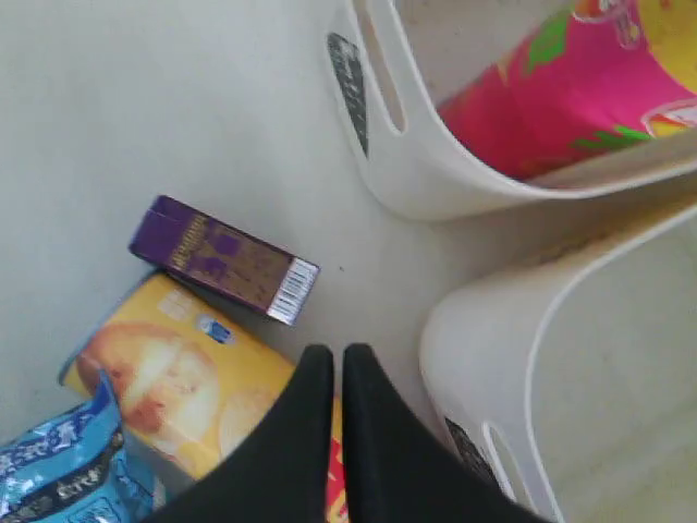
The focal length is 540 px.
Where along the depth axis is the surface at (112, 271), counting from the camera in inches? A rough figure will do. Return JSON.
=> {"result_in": 11}
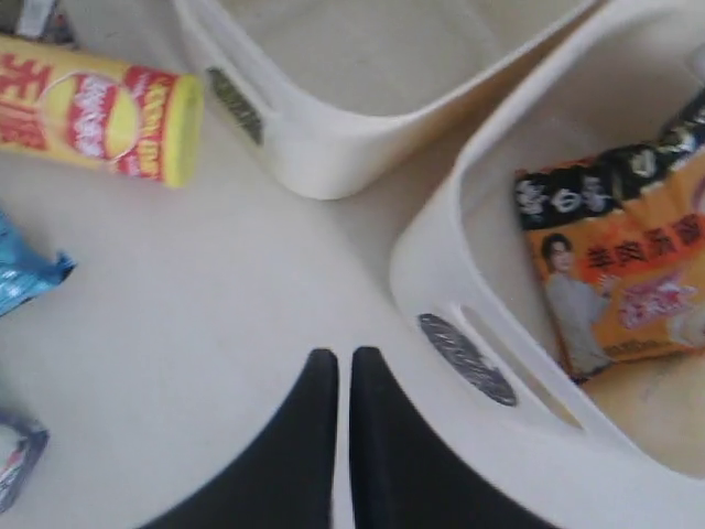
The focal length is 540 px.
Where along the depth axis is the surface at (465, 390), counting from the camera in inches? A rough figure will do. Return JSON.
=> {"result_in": 14}
